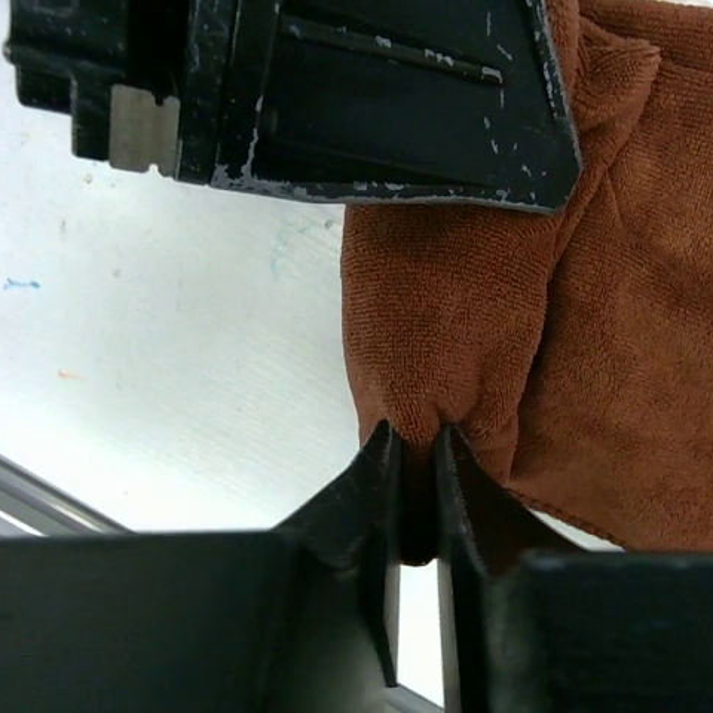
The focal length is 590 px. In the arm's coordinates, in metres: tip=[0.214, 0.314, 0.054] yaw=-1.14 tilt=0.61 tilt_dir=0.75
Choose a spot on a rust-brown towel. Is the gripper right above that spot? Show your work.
Rust-brown towel: pixel (658, 357)
Spot straight below the gripper: (445, 390)
Gap right in the picture ≈ 0.061 m
Gap up in the picture ≈ 0.017 m
Picture right, in the arm's axes = (cos(yaw), sin(yaw)) = (cos(-1.14), sin(-1.14)) = (0.418, -0.909)
Picture up, in the arm's axes = (-sin(yaw), cos(yaw)) = (0.909, 0.418)
Move = gap right * picture right + gap up * picture up = 0.061 * (0.418, -0.909) + 0.017 * (0.909, 0.418) = (0.041, -0.048) m
New position = tip + move = (0.214, 0.314) + (0.041, -0.048) = (0.255, 0.266) m
Distance to move = sqrt(0.041^2 + (-0.048)^2) = 0.063 m
Lined up (within 0.02 m)? 0.063 >= 0.02, so no
